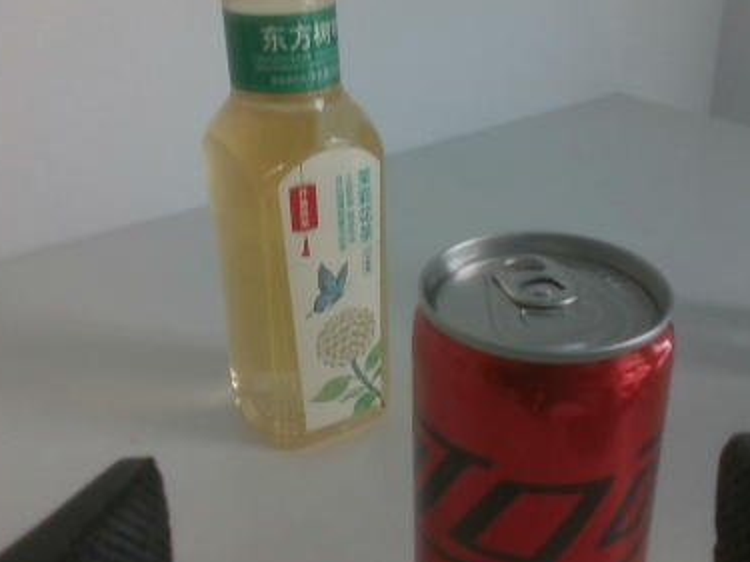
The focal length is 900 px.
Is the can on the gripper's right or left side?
right

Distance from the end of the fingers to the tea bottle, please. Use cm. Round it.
22cm

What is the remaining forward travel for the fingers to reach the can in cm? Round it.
5cm

